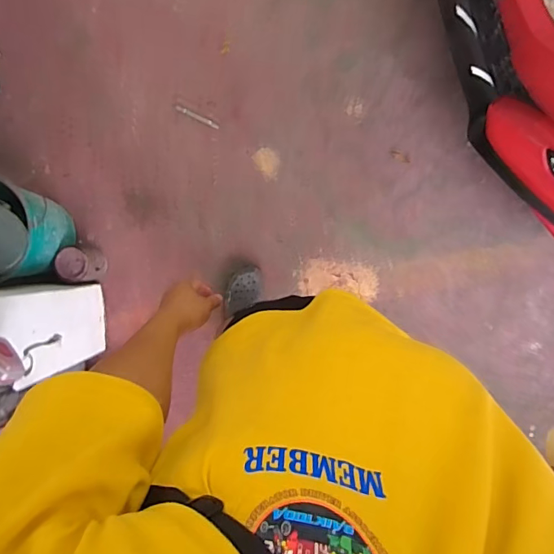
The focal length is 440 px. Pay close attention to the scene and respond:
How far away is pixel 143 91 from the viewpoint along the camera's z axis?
1413mm

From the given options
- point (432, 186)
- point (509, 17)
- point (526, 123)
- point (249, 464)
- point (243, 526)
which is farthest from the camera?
point (432, 186)

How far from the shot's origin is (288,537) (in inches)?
7.99

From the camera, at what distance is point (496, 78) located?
3.658ft

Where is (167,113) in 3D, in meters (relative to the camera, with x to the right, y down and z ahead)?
(-0.350, -0.526, 1.406)

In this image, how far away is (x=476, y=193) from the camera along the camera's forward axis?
4.456 ft

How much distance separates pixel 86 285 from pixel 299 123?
0.854 meters

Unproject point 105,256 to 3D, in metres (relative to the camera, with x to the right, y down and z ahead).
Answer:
(-0.566, -0.068, 1.450)

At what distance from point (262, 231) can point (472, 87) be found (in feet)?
2.342

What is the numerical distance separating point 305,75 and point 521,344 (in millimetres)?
1092

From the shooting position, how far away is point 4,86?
1.442 metres

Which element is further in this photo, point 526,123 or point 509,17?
point 526,123

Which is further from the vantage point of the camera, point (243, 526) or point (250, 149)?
point (250, 149)

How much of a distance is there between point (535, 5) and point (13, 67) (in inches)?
58.91

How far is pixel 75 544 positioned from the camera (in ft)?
0.611

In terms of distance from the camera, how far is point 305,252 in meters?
1.406

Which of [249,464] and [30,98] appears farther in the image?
[30,98]

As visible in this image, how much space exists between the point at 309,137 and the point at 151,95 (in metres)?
0.528

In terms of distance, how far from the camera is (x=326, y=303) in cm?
59.1

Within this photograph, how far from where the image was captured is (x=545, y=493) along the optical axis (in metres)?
0.265

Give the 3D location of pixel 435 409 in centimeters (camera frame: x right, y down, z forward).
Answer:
(11.8, 9.9, 32.7)

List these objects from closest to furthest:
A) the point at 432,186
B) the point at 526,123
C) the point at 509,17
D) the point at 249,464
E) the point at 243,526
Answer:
the point at 243,526
the point at 249,464
the point at 509,17
the point at 526,123
the point at 432,186

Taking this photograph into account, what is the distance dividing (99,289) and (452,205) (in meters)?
1.157
